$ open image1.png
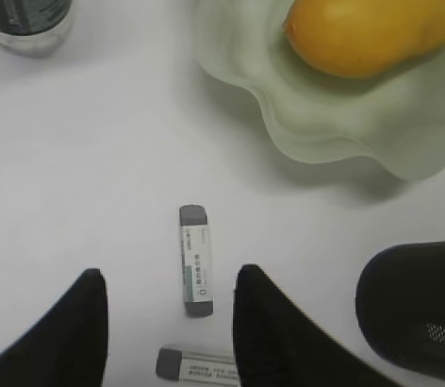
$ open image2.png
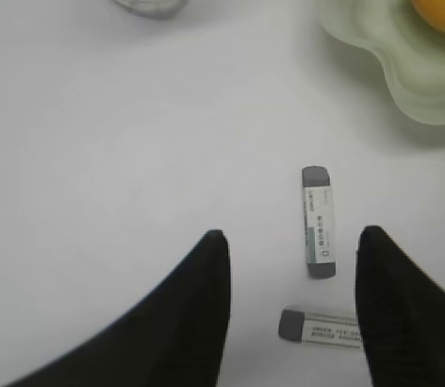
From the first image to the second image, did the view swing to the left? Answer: yes
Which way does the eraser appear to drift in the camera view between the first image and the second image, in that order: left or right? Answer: right
